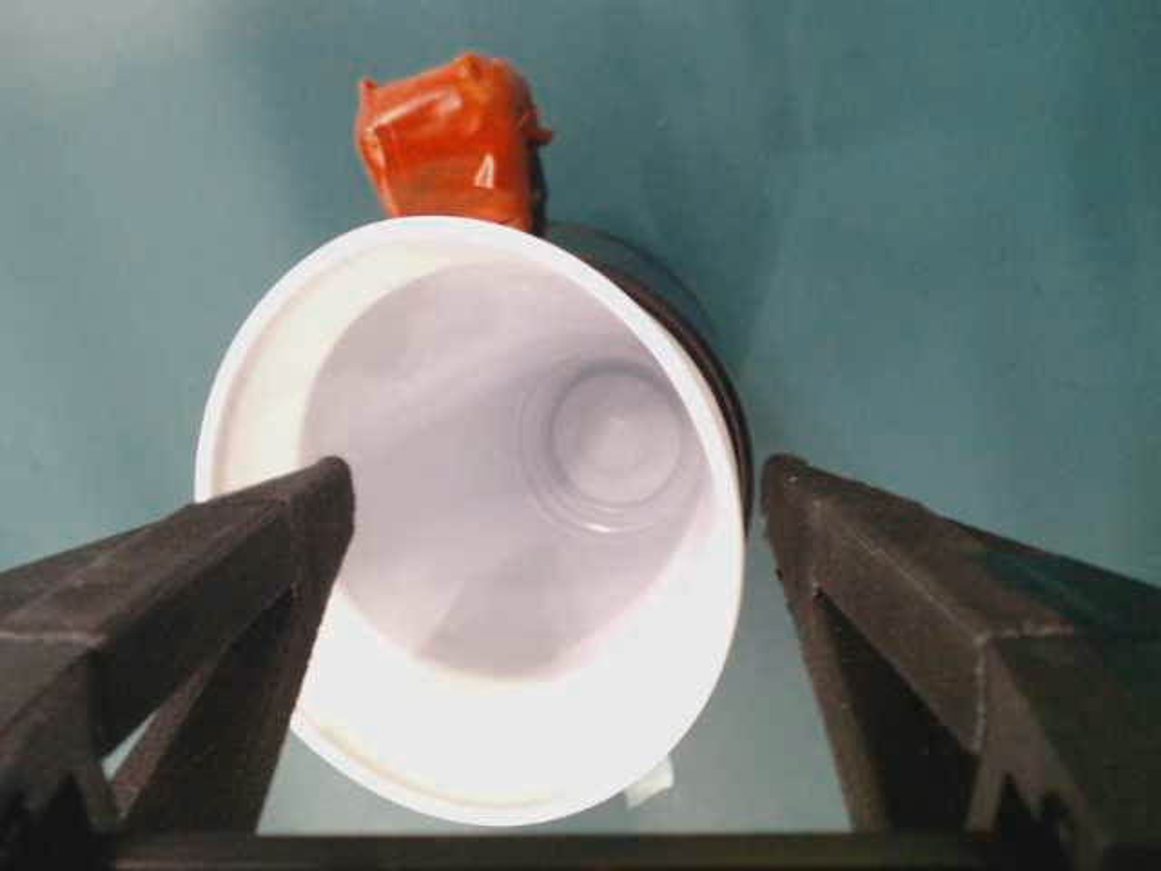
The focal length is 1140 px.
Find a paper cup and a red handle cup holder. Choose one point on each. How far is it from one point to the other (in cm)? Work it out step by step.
Paper cup: at (499, 527), depth ≈ 21.0 cm
Red handle cup holder: at (450, 137), depth ≈ 15.4 cm
Gap across the image ≈ 5.5 cm
Depth gap = 21.0 − 15.4 = 5.6 cm
Total distance = √(gap across the image² + depth gap²) = √(5.5² + 5.6²) = 7.8 cm
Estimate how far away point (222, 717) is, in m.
0.10
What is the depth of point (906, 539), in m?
0.09
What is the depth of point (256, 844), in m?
0.06
